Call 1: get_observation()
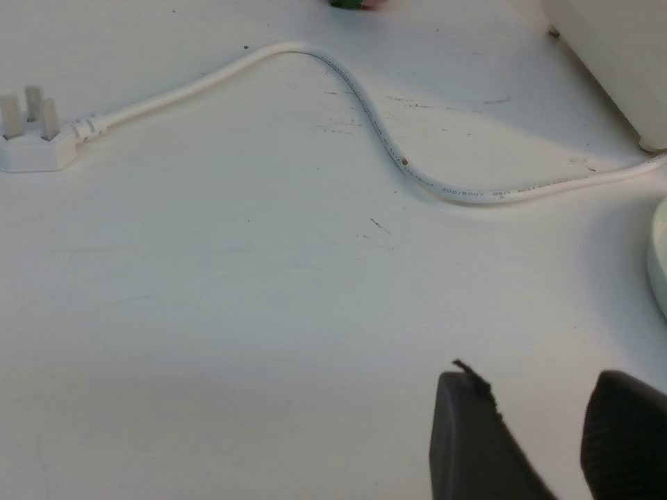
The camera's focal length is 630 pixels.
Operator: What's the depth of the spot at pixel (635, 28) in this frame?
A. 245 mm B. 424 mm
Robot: B.
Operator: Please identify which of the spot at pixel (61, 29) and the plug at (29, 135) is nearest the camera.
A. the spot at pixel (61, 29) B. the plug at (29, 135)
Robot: B.
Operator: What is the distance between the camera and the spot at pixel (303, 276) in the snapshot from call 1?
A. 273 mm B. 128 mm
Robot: A.
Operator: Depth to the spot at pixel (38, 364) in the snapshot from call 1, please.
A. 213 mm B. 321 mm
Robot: A.
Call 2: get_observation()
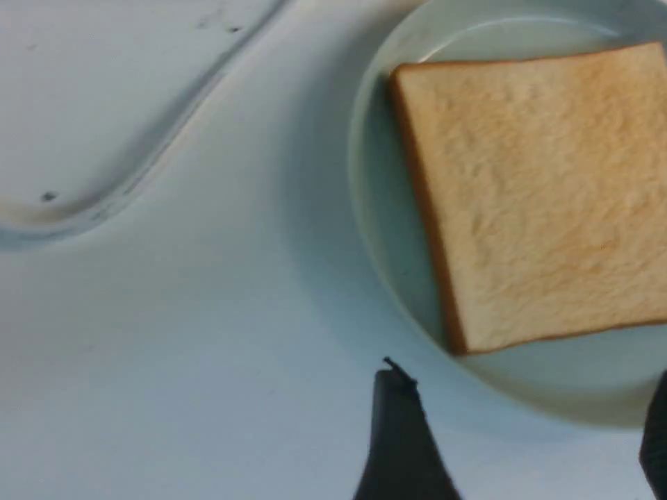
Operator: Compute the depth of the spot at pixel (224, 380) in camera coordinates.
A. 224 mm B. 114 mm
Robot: A.
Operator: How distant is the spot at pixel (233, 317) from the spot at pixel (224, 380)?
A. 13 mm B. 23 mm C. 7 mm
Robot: B.
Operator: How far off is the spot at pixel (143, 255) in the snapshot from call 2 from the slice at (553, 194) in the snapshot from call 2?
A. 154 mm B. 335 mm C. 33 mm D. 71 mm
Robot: A.
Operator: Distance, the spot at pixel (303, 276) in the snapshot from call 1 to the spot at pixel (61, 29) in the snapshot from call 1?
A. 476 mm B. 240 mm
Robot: B.
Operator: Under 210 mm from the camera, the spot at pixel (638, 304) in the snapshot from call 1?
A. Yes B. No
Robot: B.
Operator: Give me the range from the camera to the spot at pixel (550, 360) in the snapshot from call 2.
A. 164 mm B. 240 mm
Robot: B.
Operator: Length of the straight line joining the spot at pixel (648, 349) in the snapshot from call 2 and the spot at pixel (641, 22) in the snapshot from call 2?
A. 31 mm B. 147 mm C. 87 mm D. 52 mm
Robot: B.
